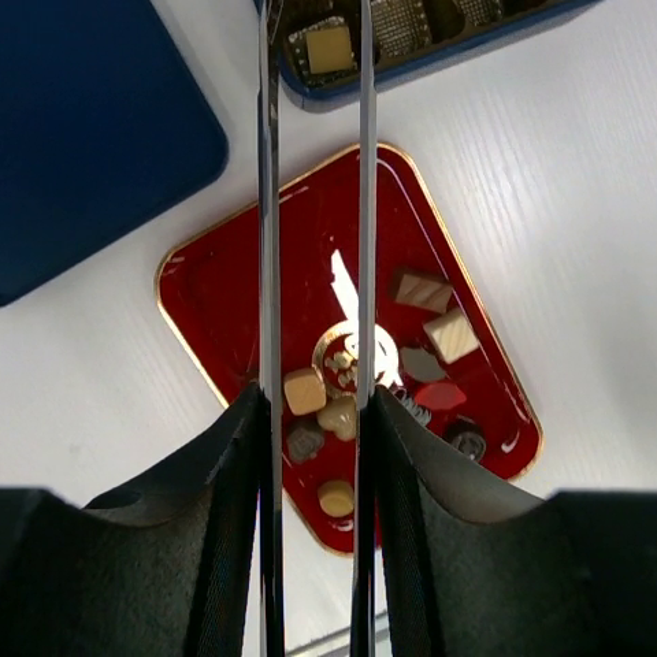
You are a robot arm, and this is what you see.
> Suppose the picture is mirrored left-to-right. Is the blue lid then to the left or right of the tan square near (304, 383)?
Right
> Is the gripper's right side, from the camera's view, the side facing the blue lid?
No
